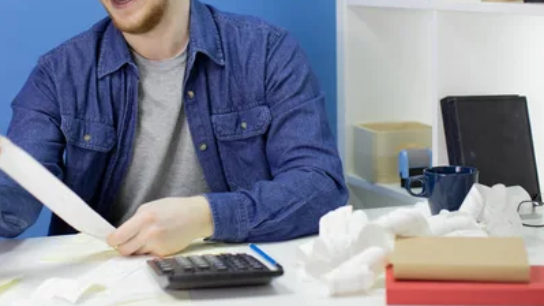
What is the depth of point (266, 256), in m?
1.560
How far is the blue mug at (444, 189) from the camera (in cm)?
175.5
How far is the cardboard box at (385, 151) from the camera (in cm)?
256.6
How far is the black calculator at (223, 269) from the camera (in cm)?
141.8
